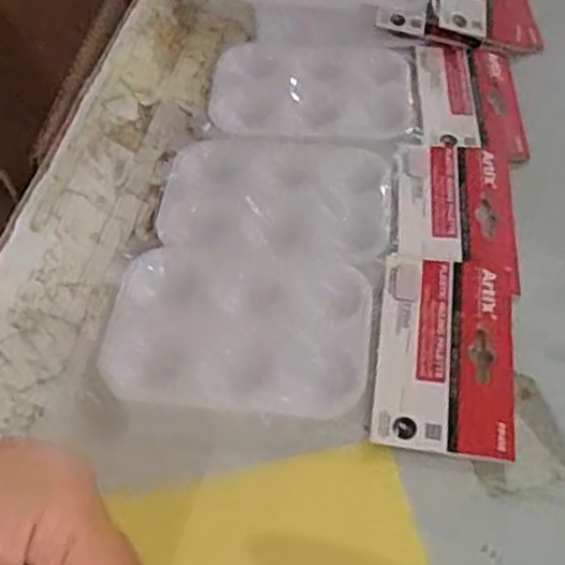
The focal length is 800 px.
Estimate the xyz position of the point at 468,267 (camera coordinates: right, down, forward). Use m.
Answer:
(0.095, -0.008, 0.402)

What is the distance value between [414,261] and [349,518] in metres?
0.13

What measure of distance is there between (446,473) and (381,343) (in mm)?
68

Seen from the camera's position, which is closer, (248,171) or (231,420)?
(231,420)

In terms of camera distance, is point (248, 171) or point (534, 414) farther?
point (248, 171)

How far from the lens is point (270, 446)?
0.36 m

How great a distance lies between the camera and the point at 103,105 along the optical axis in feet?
1.65

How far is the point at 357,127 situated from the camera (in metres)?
0.47

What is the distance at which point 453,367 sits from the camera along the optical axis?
377mm

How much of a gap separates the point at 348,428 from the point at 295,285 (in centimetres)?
7.9

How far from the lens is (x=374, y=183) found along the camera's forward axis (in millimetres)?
444

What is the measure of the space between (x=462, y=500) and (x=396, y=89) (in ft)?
0.86

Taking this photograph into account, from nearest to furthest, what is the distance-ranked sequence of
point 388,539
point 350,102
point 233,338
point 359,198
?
point 388,539
point 233,338
point 359,198
point 350,102

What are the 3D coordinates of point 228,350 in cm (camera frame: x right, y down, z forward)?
(-2.5, 3.2, 38.4)

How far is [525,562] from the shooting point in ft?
1.09

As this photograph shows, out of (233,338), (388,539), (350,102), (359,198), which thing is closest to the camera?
(388,539)

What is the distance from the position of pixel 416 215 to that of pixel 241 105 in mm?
136

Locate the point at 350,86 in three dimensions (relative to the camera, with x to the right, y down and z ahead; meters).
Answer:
(0.044, -0.125, 0.501)

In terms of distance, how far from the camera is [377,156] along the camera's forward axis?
457mm

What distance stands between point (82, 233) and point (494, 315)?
0.732ft

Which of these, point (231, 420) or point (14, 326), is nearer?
point (231, 420)

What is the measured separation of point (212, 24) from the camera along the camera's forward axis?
21.26 inches

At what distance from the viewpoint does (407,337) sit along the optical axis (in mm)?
386
